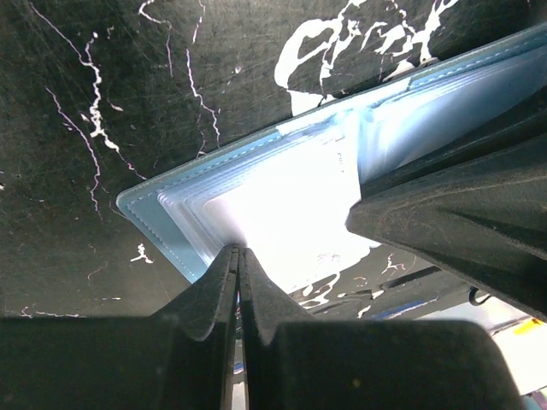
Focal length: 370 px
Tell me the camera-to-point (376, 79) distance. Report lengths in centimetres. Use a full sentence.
From where the picture was taken, point (376, 79) is about 11.9 cm away.
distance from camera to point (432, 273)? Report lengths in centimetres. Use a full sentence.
In this image, the depth of point (432, 273) is roughly 32.2 cm.
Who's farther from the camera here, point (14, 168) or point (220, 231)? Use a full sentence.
Of point (14, 168) and point (220, 231), the one sitting further away is point (220, 231).
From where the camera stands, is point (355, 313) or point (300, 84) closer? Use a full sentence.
For point (355, 313) versus point (300, 84), closer to the camera is point (300, 84).
